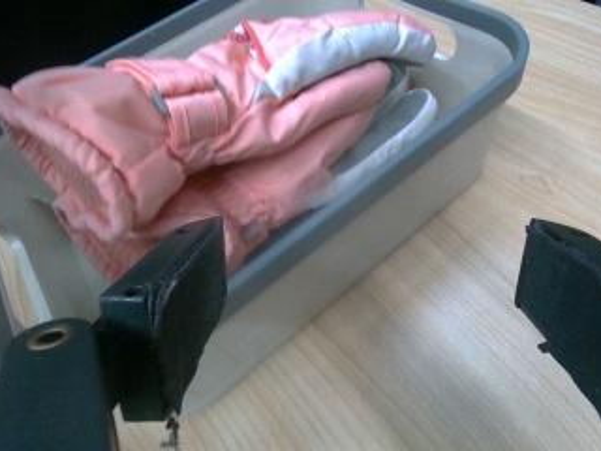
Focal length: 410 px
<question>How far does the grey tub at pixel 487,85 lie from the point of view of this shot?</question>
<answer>Around 17.3 centimetres.</answer>
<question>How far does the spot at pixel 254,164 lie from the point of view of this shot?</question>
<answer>Around 19.2 centimetres.</answer>
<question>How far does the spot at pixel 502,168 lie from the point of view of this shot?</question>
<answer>Around 25.3 centimetres.</answer>
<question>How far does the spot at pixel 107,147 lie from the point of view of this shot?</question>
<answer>Around 13.6 centimetres.</answer>
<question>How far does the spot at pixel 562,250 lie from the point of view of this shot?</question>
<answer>Around 7.8 centimetres.</answer>
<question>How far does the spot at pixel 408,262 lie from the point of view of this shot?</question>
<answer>Around 23.1 centimetres.</answer>
